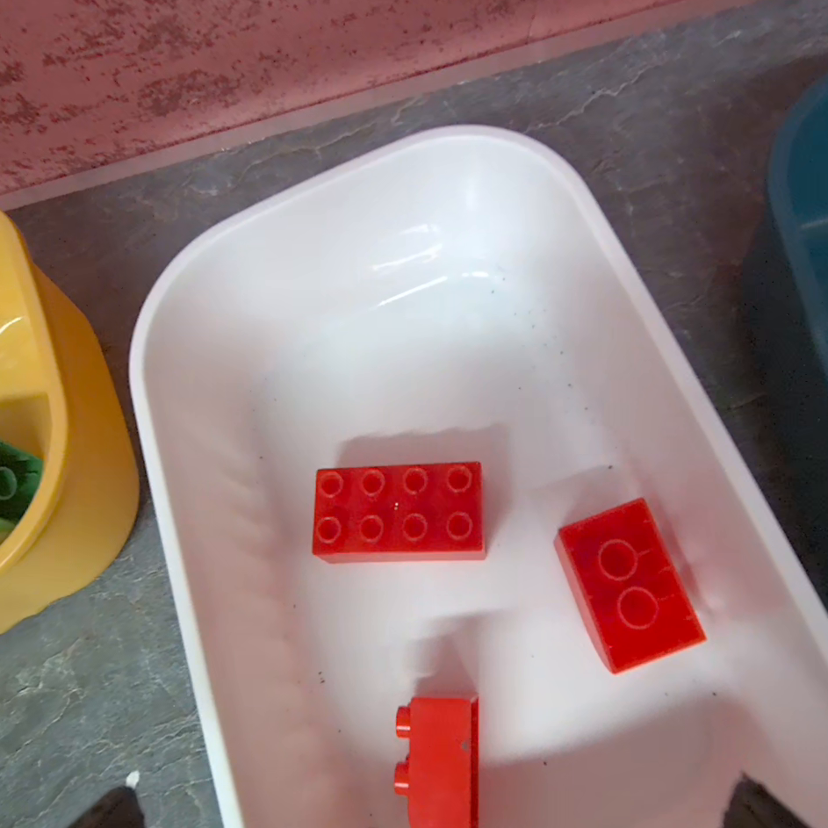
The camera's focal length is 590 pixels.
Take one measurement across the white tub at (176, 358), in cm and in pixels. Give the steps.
Actual size ~ 16.3 cm
Edge pixels: (200, 715), (754, 481)
Size in the image = sqrt((754 - 200)**2 + (715 - 481)**2) = 601 px
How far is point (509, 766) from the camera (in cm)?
20.7
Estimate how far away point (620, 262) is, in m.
0.183
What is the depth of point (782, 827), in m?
0.081
